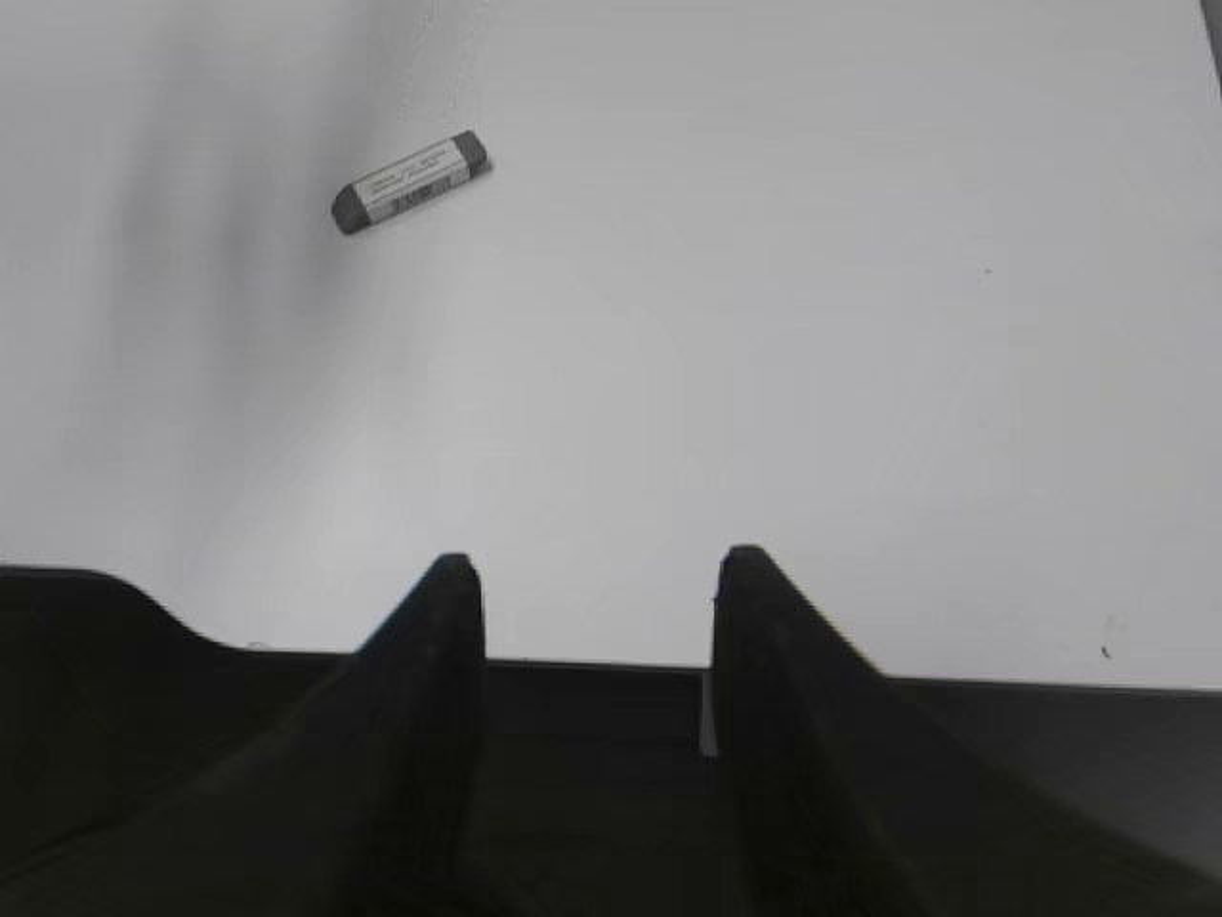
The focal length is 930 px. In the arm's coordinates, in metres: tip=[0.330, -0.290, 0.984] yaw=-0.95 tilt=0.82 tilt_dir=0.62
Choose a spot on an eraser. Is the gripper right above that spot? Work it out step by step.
Eraser: at (411, 182)
Spot straight below the gripper: (599, 735)
Gap right in the picture ≈ -0.071 m
Gap up in the picture ≈ 0.206 m
Picture right, in the arm's axes = (cos(yaw), sin(yaw)) = (cos(-0.95), sin(-0.95)) = (0.582, -0.813)
Picture up, in the arm's axes = (-sin(yaw), cos(yaw)) = (0.813, 0.582)
Move = gap right × picture right + gap up × picture up = -0.071 × (0.582, -0.813) + 0.206 × (0.813, 0.582) = (0.126, 0.178) m
Goal = tip + move = (0.330, -0.290) + (0.126, 0.178) = (0.456, -0.112) m
Distance to move = √(0.126² + 0.178²) = 0.218 m
Lined up (within 0.02 m)? 0.218 ≥ 0.02, so no
